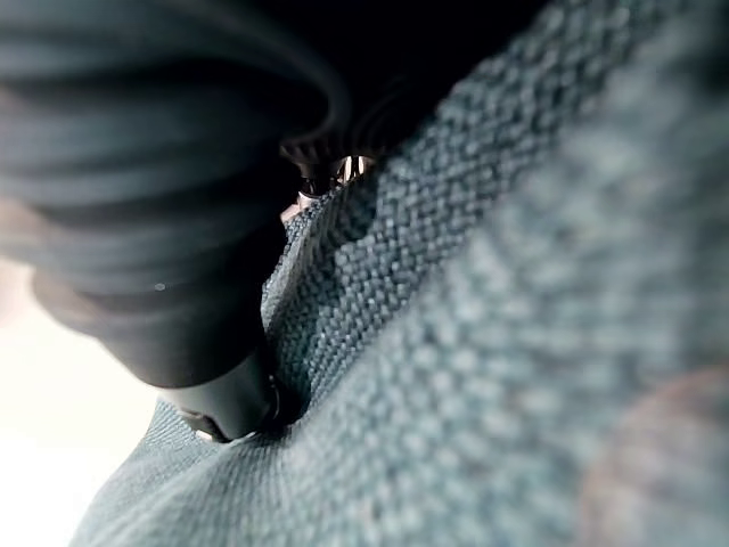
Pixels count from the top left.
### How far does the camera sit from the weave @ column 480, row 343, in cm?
The weave @ column 480, row 343 sits about 6.3 cm away.

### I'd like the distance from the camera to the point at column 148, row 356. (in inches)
I'd say 2.6 in.

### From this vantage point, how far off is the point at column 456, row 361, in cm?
Maybe 6.4 cm.

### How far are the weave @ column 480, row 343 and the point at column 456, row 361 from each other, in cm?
0.6 cm

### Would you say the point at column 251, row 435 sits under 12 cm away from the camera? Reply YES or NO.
YES

